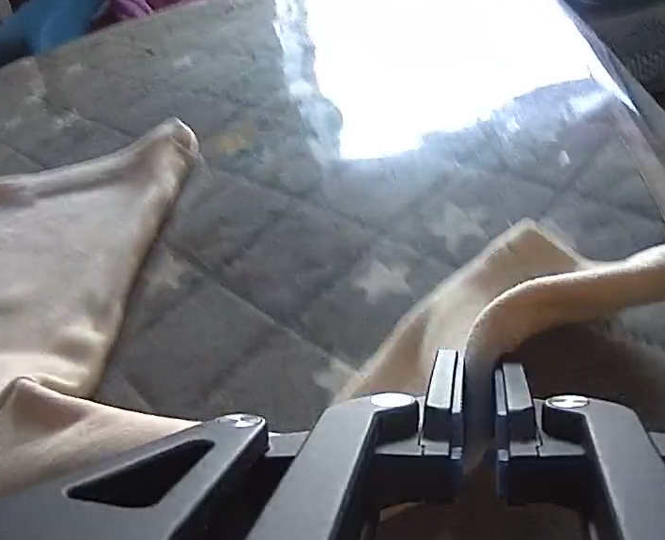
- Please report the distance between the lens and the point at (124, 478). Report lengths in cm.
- Somewhere near 8.1 cm.
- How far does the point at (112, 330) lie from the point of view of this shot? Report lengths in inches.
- The depth is 10.9 in.
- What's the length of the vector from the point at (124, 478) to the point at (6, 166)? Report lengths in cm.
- It's about 44.2 cm.
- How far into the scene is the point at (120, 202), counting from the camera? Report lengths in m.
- About 0.347 m.
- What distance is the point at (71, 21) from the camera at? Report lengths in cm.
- The camera is 150.8 cm from the point at (71, 21).
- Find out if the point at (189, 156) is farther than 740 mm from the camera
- No
